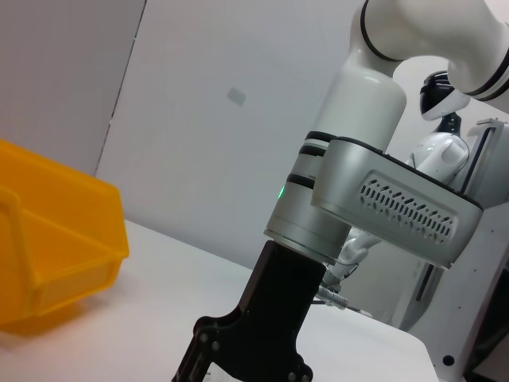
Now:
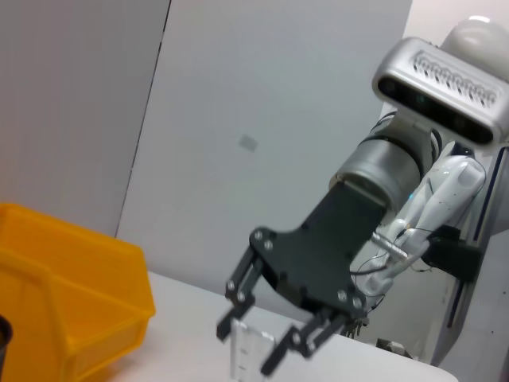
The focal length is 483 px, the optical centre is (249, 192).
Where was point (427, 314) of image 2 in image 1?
[398, 287]
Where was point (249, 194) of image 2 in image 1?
[233, 149]
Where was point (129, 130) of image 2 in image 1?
[113, 71]
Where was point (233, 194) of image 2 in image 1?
[217, 148]
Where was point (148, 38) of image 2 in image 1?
out of view
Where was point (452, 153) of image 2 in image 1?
[437, 129]
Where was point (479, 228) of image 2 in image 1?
hidden
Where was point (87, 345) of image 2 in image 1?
[55, 279]
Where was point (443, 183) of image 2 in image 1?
[426, 159]
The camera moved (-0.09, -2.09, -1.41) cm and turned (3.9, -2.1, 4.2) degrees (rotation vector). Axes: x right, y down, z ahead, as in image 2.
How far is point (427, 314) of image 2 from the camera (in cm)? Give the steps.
In image 1: (398, 287)
Lens distortion: small
Without the rotation = (398, 287) rotated by (-3.9, 2.1, -4.2) degrees = (428, 311)
Shift in y = 311 - 314 = -3 px, too small to triangulate
Depth by eye ≈ 246.7 cm
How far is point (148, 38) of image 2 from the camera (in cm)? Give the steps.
In image 1: out of view, so can't triangulate
Depth by eye ≈ 82.2 cm
